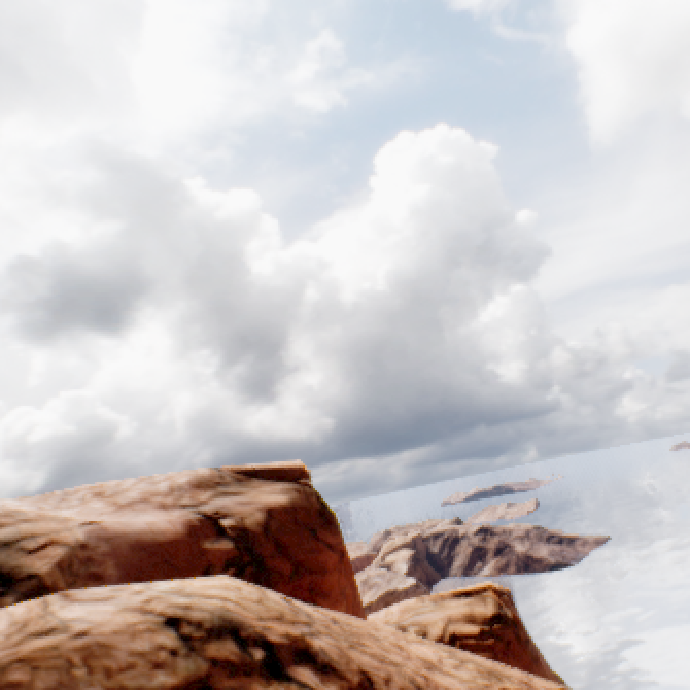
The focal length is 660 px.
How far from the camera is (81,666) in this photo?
351 inches

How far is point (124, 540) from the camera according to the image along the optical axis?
15318 millimetres

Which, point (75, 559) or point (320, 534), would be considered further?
point (320, 534)

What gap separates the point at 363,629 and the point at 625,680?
66.1m

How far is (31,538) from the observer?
14317mm

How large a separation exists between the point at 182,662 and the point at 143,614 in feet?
3.61

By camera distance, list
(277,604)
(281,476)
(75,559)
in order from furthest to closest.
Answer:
(281,476)
(75,559)
(277,604)

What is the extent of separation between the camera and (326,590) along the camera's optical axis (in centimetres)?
1857

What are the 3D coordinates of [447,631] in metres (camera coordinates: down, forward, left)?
(14.48, 32.65, -5.44)

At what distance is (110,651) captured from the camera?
922 centimetres

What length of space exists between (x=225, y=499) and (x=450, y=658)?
26.7 ft

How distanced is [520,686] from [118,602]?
8.48m

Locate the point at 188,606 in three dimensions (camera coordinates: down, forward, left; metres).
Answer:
(4.07, 10.73, 2.26)

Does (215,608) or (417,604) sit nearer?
(215,608)

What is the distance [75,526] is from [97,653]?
638cm

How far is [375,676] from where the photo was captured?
11.0 meters

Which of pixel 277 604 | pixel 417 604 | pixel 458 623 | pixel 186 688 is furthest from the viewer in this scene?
pixel 417 604

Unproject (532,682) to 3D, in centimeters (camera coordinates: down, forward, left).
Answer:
(772, 1446, -435)

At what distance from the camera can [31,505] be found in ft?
59.4

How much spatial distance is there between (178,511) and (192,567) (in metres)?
2.66

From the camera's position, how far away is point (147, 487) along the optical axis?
64.3 ft

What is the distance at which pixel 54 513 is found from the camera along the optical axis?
17195mm

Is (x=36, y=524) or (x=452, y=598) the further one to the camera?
(x=452, y=598)
